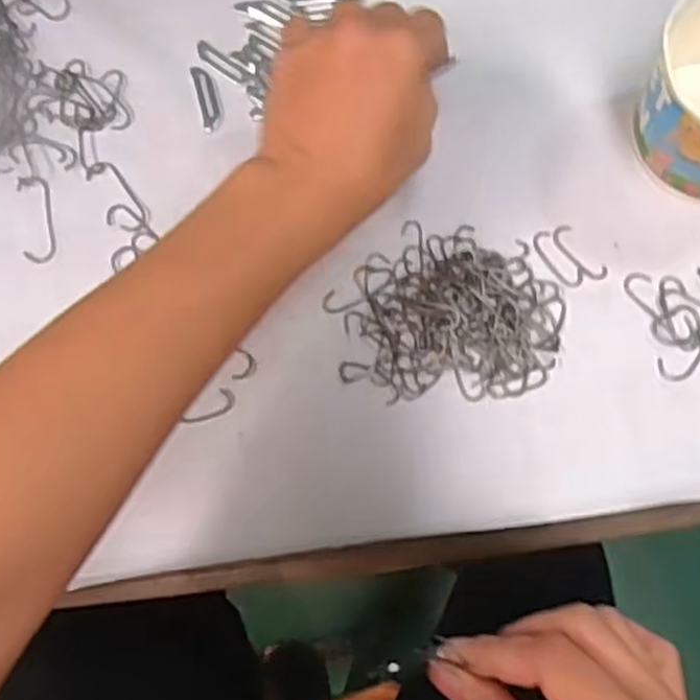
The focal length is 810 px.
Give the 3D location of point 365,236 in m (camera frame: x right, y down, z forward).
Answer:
(0.008, -0.059, 0.419)

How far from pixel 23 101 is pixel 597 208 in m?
0.312

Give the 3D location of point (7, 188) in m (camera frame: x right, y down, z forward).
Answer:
(-0.181, -0.086, 0.432)

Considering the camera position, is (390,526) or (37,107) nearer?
(390,526)

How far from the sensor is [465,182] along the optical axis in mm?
426

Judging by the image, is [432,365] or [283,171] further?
[432,365]

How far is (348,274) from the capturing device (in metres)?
0.413

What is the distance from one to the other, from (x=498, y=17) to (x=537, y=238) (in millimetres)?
137

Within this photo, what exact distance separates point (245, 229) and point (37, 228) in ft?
0.575

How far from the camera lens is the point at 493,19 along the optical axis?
45.5cm

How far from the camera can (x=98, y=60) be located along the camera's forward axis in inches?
17.71

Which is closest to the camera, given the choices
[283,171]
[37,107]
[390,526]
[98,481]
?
[98,481]

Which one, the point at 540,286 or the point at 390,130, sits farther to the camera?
the point at 540,286

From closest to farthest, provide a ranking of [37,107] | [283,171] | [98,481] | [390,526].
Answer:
[98,481] → [283,171] → [390,526] → [37,107]

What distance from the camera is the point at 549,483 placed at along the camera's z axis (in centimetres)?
38.2

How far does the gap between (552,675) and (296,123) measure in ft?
0.739

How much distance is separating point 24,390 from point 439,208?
0.776ft

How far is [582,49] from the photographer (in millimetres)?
449

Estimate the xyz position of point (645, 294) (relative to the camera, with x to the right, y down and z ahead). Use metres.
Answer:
(0.148, -0.028, 0.406)

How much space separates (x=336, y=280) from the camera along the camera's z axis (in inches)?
16.25

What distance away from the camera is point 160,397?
28.5 centimetres

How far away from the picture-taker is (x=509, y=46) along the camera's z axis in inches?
17.74

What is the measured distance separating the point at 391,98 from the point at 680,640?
94.8 centimetres
